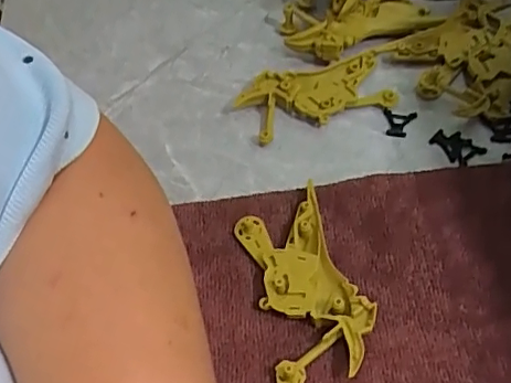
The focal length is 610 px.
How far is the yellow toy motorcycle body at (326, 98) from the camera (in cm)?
39.2
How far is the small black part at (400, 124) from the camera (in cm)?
38.4
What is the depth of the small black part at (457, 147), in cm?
36.9
